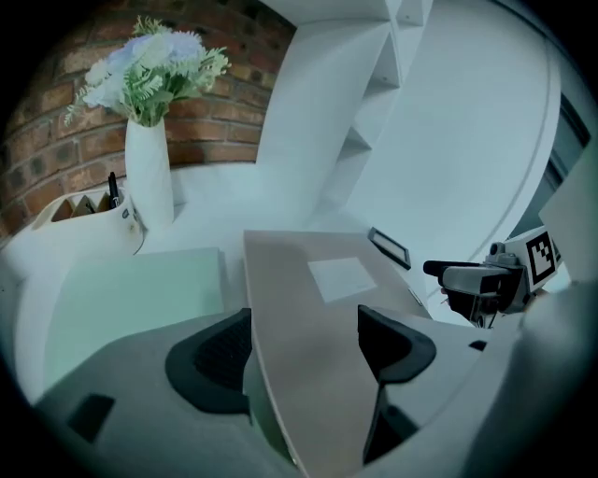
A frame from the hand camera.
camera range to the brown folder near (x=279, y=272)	5.9 inches.
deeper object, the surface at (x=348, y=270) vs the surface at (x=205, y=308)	The surface at (x=348, y=270).
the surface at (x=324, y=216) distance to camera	16.5 inches.
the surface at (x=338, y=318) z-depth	5.0 inches.
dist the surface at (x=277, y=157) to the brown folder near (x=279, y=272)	11.6 inches.
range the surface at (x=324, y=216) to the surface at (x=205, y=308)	14.6 inches.
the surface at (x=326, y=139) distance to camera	9.4 inches.
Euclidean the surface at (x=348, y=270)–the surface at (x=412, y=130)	20.2 inches.
